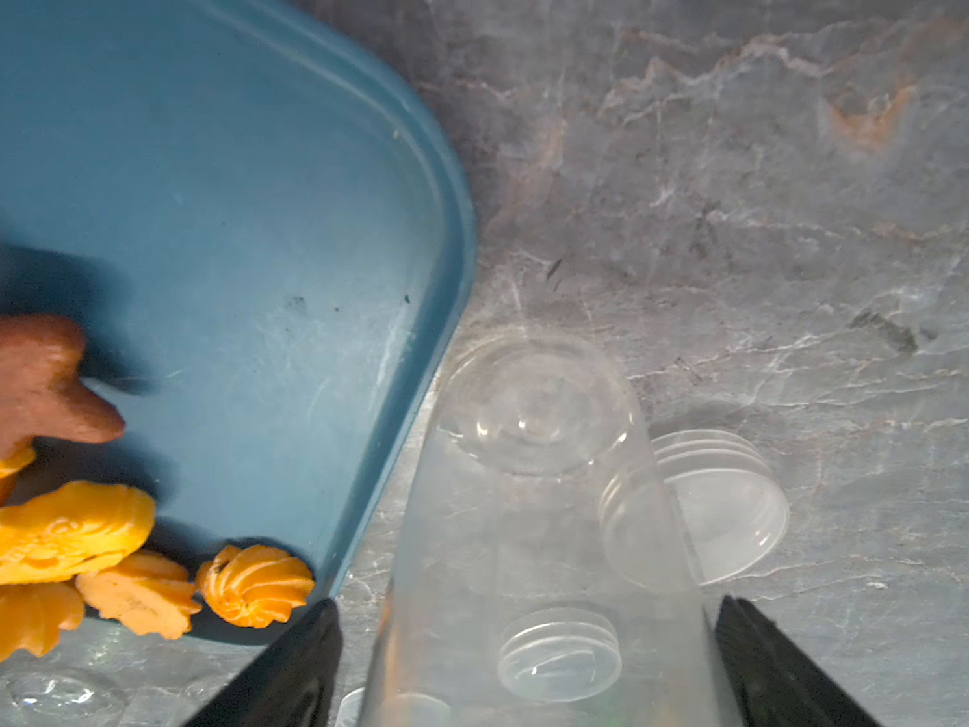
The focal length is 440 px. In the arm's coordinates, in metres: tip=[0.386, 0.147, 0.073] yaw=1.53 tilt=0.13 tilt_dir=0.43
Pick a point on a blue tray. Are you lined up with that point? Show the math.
Blue tray: pixel (175, 171)
Spot straight below the gripper: (520, 442)
Gap right in the image ≈ -0.076 m
Gap up in the image ≈ 0.077 m
Image right, in the arm's axes = (cos(yaw), sin(yaw)) = (cos(1.53), sin(1.53)) = (0.041, 0.999)
Image up, in the arm's axes = (-sin(yaw), cos(yaw)) = (-0.999, 0.041)
Move = gap right * image right + gap up * image up = -0.076 * (0.041, 0.999) + 0.077 * (-0.999, 0.041) = (-0.080, -0.073) m
New position = tip + move = (0.386, 0.147) + (-0.080, -0.073) = (0.306, 0.074) m
Length of the move = sqrt((-0.080)^2 + (-0.073)^2) = 0.108 m
Lined up (within 0.02 m)? 0.108 >= 0.02, so no
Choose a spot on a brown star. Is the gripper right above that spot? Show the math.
Brown star: pixel (19, 399)
Spot straight below the gripper: (520, 442)
Gap right in the image ≈ -0.125 m
Gap up in the image ≈ 0.031 m
Image right, in the arm's axes = (cos(yaw), sin(yaw)) = (cos(1.53), sin(1.53)) = (0.041, 0.999)
Image up, in the arm's axes = (-sin(yaw), cos(yaw)) = (-0.999, 0.041)
Move = gap right * image right + gap up * image up = -0.125 * (0.041, 0.999) + 0.031 * (-0.999, 0.041) = (-0.036, -0.124) m
New position = tip + move = (0.386, 0.147) + (-0.036, -0.124) = (0.350, 0.023) m
Length of the move = sqrt((-0.036)^2 + (-0.124)^2) = 0.129 m
Lined up (within 0.02 m)? 0.129 >= 0.02, so no
